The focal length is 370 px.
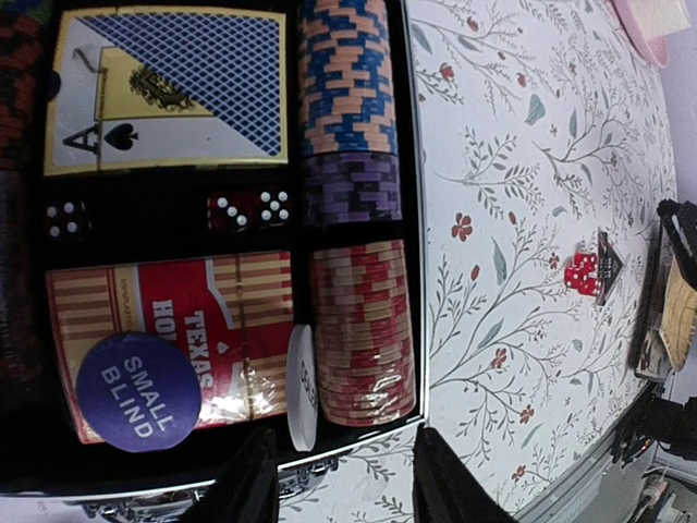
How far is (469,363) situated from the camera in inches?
8.55

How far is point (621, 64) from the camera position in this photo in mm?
325

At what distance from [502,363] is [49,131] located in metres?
0.276

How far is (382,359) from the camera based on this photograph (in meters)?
0.132

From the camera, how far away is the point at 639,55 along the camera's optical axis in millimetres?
364

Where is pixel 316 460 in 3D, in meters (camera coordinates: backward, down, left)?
(-0.136, 0.083, 0.012)

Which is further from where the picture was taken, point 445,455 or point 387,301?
point 387,301

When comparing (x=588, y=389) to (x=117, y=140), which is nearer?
(x=117, y=140)

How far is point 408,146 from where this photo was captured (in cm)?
14.9

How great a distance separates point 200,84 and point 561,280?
277 mm

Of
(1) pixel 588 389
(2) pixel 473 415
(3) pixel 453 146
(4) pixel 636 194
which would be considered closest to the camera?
(3) pixel 453 146

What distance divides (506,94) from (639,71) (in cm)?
36.3

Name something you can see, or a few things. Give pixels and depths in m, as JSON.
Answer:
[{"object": "blue-backed card pack", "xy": [164, 92], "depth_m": 0.111}, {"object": "blue disc", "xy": [137, 390], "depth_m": 0.109}, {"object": "red card pack", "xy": [219, 316], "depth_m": 0.125}, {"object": "white disc", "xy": [303, 386], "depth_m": 0.120}]

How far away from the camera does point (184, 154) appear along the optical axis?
116mm

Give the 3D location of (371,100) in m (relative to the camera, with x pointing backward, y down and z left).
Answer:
(-0.126, -0.056, -0.010)

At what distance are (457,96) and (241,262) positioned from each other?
161 millimetres

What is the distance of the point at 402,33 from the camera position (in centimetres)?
14.4

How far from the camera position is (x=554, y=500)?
30.5 cm
